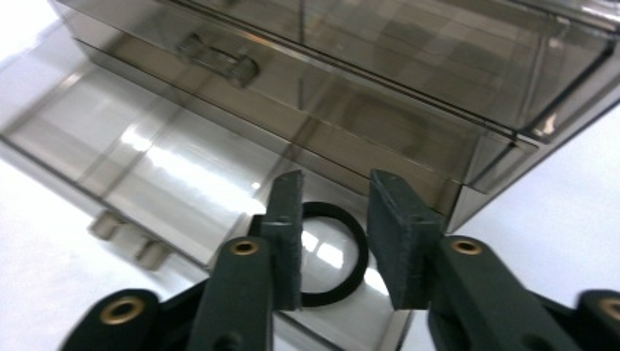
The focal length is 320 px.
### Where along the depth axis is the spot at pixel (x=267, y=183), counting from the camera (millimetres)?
160 mm

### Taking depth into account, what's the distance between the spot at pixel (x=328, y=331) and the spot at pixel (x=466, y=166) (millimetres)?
83 mm

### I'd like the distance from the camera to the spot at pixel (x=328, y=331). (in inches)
5.0 in

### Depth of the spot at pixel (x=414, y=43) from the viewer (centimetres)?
8.5 cm

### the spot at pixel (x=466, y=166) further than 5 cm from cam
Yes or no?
Yes

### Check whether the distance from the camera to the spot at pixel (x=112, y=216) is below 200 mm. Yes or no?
Yes

